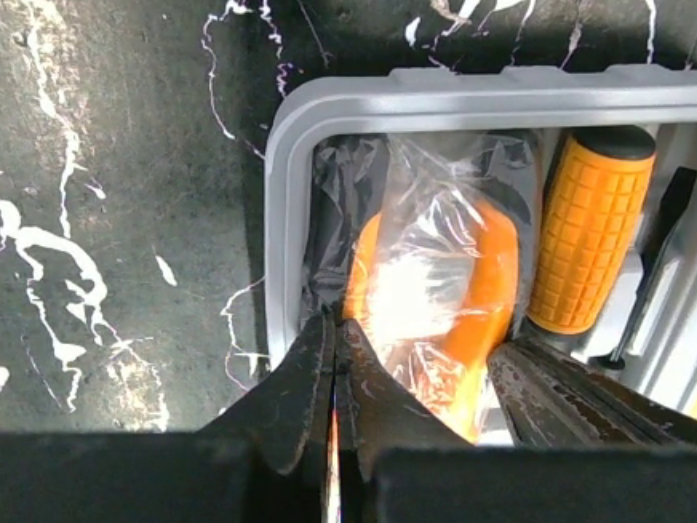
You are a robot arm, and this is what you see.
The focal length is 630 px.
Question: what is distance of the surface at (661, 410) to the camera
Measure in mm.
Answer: Looks like 130 millimeters.

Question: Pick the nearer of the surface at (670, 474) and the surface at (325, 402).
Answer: The surface at (670, 474) is closer.

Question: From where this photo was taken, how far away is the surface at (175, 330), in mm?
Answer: I'd say 175 millimeters.

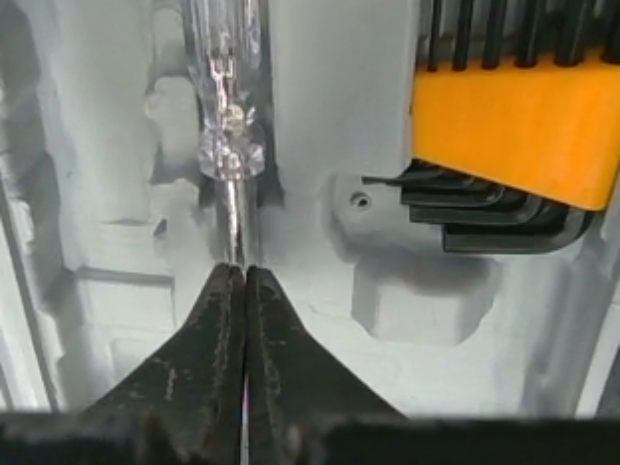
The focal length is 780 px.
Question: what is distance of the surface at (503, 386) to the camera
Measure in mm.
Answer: Looks like 185 millimeters.

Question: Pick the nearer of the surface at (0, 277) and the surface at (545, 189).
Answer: The surface at (545, 189) is closer.

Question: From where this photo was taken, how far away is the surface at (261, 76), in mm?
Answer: I'd say 134 millimeters.

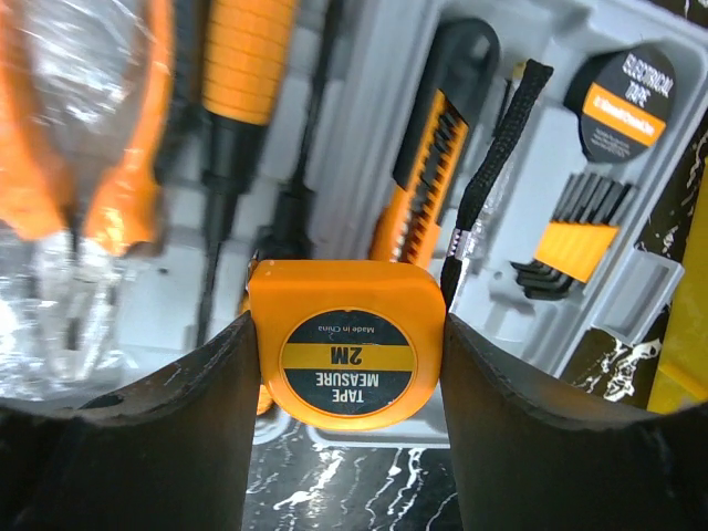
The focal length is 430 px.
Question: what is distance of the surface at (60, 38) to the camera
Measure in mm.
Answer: Looks like 111 millimeters.

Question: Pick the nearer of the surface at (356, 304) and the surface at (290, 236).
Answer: The surface at (356, 304) is closer.

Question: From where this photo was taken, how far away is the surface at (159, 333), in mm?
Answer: I'd say 160 millimeters.

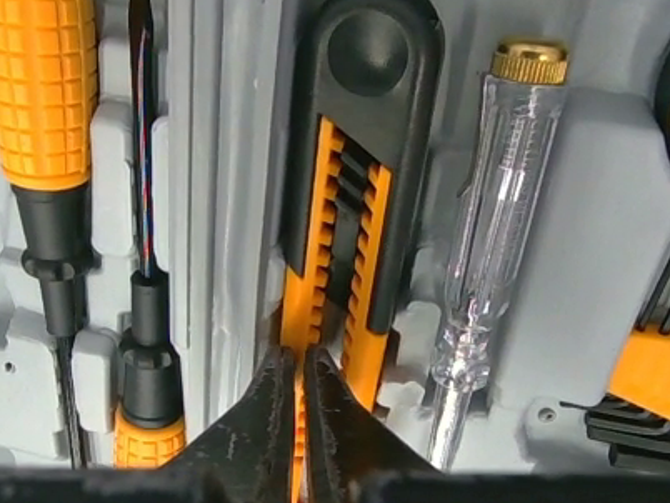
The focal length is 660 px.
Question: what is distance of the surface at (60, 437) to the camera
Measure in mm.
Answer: Looks like 185 millimeters.

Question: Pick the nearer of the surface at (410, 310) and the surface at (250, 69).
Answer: The surface at (250, 69) is closer.

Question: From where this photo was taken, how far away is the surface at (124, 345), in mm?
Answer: I'd say 161 millimeters.

